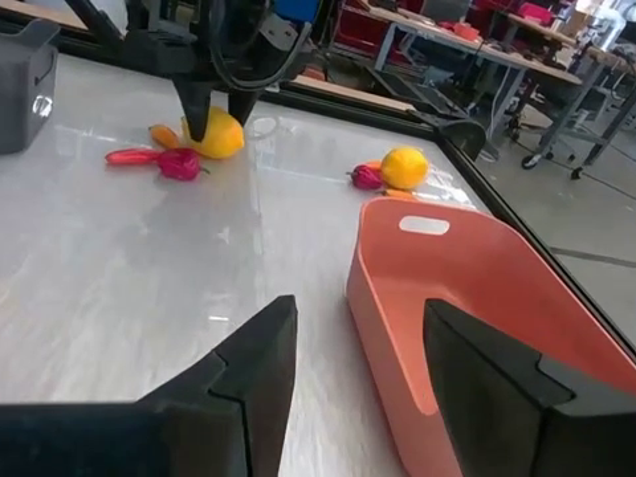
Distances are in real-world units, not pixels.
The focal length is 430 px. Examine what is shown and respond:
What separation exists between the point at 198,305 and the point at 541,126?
4.63 metres

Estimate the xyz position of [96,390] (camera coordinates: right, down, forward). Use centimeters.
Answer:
(-12.0, 8.2, 22.9)

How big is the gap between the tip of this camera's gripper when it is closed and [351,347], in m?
0.21

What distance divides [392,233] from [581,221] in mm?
3303

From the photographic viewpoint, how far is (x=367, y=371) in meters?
0.30

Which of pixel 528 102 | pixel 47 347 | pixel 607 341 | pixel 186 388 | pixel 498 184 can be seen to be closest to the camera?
pixel 186 388

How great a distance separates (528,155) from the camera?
12.468 feet

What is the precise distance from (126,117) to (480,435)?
1.639 ft

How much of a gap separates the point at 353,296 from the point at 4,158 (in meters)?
0.31

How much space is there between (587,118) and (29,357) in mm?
4503

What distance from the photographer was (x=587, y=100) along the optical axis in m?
3.62

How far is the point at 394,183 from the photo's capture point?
0.52m

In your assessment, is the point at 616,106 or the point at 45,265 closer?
the point at 45,265

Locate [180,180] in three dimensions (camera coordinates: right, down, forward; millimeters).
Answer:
(-130, -55, 408)

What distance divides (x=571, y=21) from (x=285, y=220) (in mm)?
3956

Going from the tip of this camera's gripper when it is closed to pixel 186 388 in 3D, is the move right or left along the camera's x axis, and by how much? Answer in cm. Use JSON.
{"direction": "left", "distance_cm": 3.0}

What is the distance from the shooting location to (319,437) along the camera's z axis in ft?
0.81

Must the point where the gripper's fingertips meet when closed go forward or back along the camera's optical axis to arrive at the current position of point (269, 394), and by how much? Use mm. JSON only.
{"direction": "back", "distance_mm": 28}

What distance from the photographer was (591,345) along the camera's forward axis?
10.68 inches

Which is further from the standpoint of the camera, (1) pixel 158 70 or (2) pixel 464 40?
(2) pixel 464 40

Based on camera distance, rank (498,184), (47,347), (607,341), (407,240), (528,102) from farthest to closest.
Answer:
(528,102) → (498,184) → (407,240) → (607,341) → (47,347)

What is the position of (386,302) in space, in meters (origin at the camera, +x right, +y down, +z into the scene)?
(0.057, 0.053, 0.355)

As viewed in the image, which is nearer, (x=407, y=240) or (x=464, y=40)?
(x=407, y=240)

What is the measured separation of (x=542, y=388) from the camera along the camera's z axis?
6.3 centimetres

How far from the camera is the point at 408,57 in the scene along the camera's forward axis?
11.607 ft

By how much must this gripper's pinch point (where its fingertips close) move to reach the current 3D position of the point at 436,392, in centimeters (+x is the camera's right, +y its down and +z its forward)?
(1.5, 1.6, -1.4)

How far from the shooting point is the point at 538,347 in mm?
303
